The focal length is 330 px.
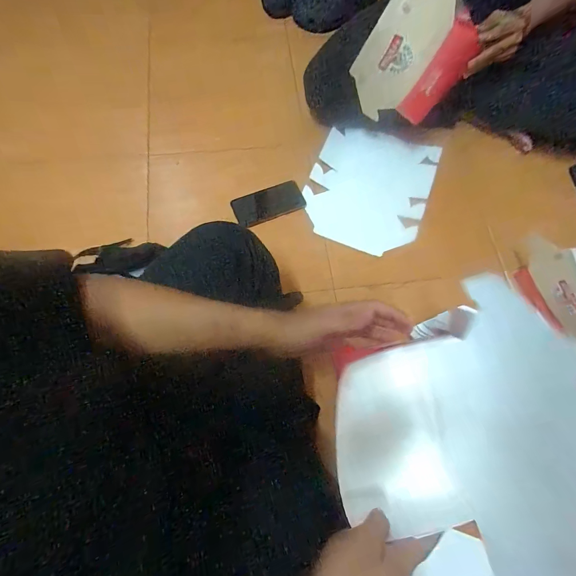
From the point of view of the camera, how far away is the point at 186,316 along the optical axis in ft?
1.195

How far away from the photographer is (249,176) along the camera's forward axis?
0.792m

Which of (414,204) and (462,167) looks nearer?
(414,204)

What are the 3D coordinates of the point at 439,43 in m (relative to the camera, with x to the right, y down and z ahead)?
(0.289, -0.468, 0.625)

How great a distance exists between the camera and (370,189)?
80.7 centimetres

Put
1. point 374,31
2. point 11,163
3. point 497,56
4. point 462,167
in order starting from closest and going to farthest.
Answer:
point 374,31 < point 497,56 < point 11,163 < point 462,167

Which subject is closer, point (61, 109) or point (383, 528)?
point (383, 528)

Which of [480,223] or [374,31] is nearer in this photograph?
[374,31]

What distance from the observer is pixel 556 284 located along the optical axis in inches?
24.67

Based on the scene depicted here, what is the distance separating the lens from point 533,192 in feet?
2.890

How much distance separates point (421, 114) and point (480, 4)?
0.386 metres

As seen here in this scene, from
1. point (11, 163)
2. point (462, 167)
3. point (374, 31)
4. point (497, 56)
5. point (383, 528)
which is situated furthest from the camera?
point (462, 167)

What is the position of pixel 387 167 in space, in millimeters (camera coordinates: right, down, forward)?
(250, -304, 824)

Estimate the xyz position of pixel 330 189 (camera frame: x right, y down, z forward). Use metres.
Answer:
(0.106, -0.243, 0.809)

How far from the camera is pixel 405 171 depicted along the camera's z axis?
0.825 metres

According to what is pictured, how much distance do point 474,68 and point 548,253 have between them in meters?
0.420

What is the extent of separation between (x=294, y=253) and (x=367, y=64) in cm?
41.6

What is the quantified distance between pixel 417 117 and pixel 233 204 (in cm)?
46.8

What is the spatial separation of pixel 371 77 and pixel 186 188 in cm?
47.6

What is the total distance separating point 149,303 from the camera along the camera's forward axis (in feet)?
1.164

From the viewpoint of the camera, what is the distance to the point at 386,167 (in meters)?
0.824

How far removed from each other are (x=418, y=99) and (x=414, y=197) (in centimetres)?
21.2

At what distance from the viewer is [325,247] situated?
75.7cm
